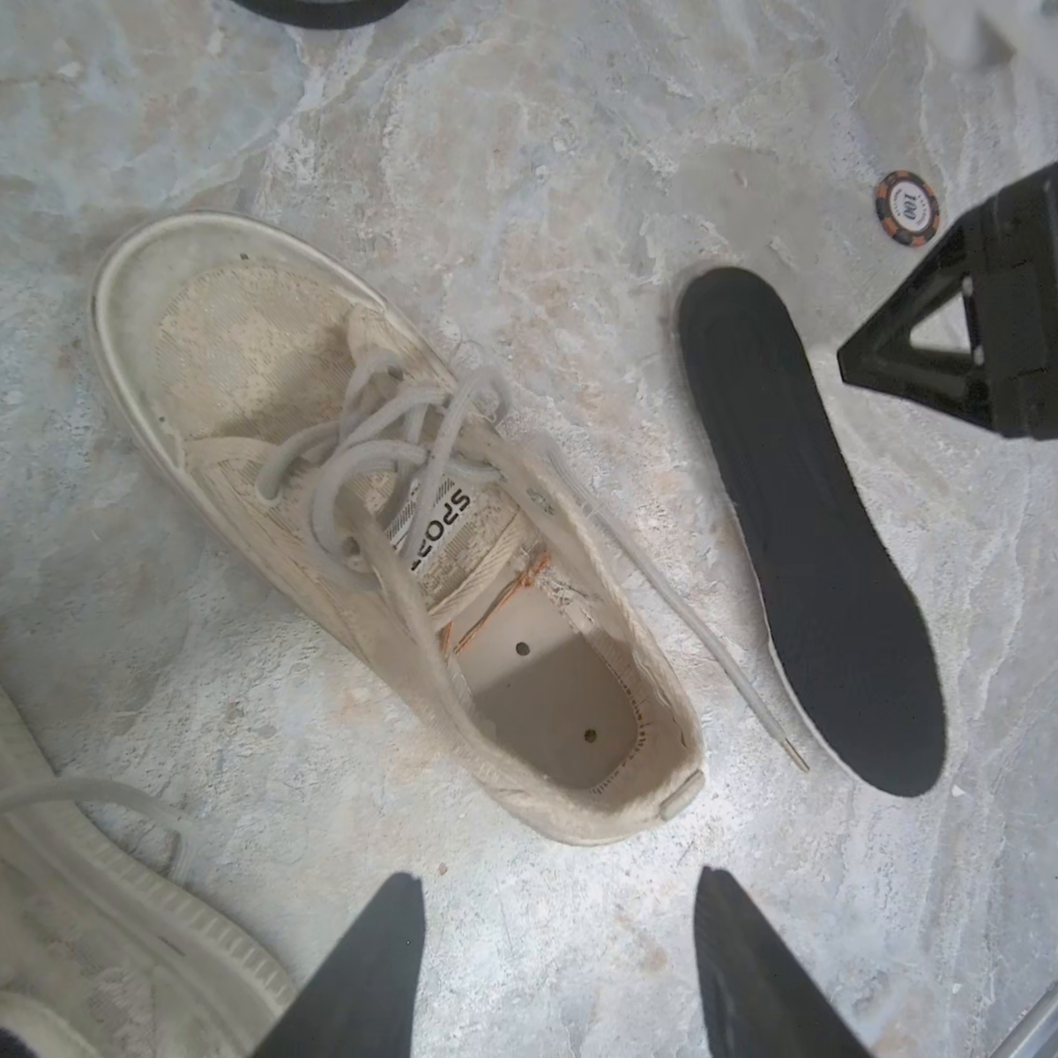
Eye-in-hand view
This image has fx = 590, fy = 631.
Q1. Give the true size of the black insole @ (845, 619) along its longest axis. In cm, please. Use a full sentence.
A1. Measured along its longest side, the black insole @ (845, 619) is about 24.6 centimetres.

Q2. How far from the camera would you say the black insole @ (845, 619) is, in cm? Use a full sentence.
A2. The black insole @ (845, 619) lies at roughly 27.5 centimetres from the camera.

